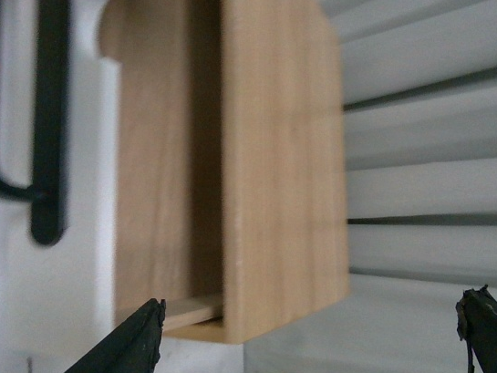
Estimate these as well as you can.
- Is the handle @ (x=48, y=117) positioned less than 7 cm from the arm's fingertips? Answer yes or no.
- No.
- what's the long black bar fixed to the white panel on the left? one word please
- handle
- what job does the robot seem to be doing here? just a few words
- opening or closing a drawer
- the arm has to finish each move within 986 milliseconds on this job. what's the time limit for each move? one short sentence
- each move has to finish within 986 milliseconds.
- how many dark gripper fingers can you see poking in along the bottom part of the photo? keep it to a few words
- two gripper fingers
